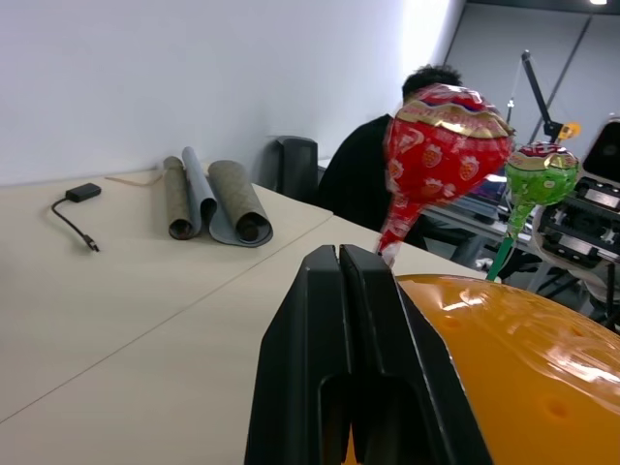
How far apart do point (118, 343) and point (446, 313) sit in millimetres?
328

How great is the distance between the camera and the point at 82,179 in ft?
2.256

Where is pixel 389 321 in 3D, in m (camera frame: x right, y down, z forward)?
(0.014, 0.015, 0.065)

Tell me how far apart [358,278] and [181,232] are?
0.528 metres

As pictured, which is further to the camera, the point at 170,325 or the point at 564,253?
the point at 170,325

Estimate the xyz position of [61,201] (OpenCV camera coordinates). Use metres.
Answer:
(-0.377, -0.050, 0.578)

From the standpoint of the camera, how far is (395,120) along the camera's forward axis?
0.162 m

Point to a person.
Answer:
(373,178)

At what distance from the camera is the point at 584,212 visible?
0.239 metres

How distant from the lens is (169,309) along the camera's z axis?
41.2 cm

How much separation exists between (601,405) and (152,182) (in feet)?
2.511

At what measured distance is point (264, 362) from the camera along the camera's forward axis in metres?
0.064

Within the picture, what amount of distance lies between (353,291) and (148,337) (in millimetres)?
342

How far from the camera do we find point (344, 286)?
0.237 feet

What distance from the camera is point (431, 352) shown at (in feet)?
0.207

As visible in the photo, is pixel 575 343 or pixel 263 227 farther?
pixel 263 227

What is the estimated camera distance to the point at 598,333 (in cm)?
12.4

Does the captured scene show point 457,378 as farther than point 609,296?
No
